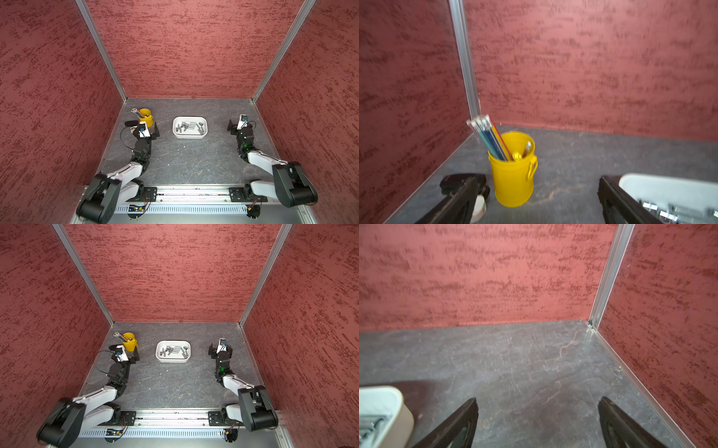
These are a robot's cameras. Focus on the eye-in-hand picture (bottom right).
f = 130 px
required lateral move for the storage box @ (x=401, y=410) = left
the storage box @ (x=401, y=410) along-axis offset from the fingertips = 5.9 centimeters
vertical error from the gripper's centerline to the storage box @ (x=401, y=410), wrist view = down: 9.4 centimeters
